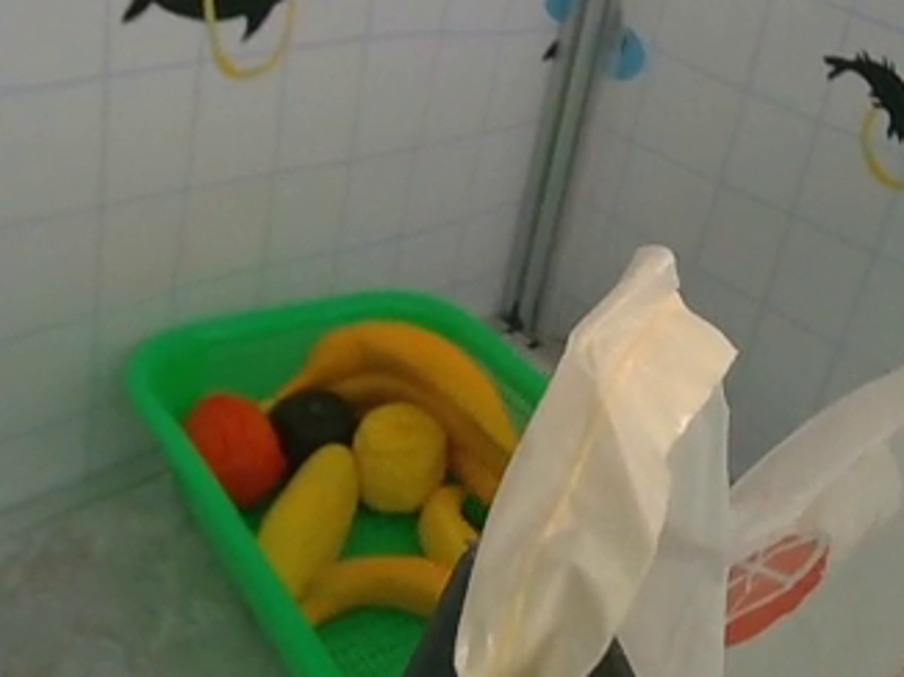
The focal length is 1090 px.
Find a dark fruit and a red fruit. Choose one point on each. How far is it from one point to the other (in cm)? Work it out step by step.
Dark fruit: pixel (314, 417), depth ≈ 75.5 cm
Red fruit: pixel (228, 428), depth ≈ 70.8 cm
Offset across the image ≈ 4.8 cm
Depth offset = 75.5 − 70.8 = 4.7 cm
Distance = √(offset across the image² + depth offset²) = √(4.8² + 4.7²) = 6.7 cm
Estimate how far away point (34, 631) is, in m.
0.622
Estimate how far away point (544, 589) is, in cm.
8.1
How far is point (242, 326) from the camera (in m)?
0.772
